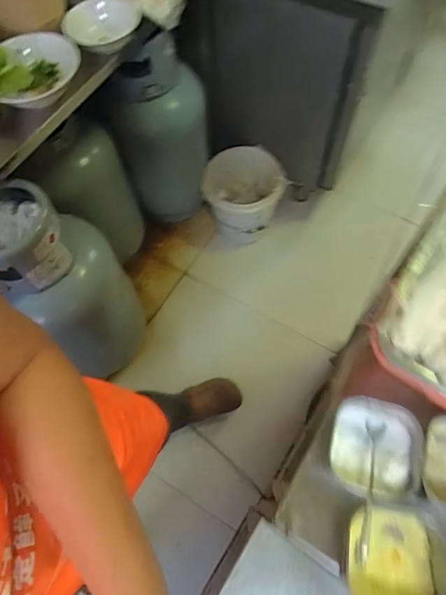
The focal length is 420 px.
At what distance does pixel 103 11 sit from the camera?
903mm

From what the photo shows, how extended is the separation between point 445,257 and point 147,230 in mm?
1279

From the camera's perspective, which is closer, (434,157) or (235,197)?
(235,197)

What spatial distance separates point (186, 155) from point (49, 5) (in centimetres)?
58.7

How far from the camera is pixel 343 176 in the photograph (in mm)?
1751

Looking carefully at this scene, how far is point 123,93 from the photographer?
3.834 feet

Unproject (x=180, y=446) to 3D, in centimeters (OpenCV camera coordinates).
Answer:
(-13.3, 46.9, 131.1)

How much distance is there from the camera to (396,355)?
1.547ft

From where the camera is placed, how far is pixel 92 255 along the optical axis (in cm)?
105.2

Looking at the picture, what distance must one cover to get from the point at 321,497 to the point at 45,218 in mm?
665

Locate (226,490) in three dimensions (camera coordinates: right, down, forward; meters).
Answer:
(0.011, 0.572, 1.238)

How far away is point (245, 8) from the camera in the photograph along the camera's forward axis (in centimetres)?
107.3

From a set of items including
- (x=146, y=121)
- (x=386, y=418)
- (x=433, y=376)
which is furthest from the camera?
(x=146, y=121)

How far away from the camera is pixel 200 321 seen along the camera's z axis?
1489 mm

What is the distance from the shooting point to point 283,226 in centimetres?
166.6

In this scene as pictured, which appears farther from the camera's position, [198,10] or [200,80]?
[200,80]

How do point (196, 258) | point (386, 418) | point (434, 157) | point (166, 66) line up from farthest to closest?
point (434, 157) → point (196, 258) → point (166, 66) → point (386, 418)

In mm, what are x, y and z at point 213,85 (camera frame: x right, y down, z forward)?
(-29, -641, 1263)

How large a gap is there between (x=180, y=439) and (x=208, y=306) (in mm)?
464

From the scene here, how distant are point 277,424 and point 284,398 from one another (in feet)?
0.29

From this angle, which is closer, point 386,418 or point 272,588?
point 272,588

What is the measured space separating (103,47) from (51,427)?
0.86 metres

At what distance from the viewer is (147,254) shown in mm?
1579
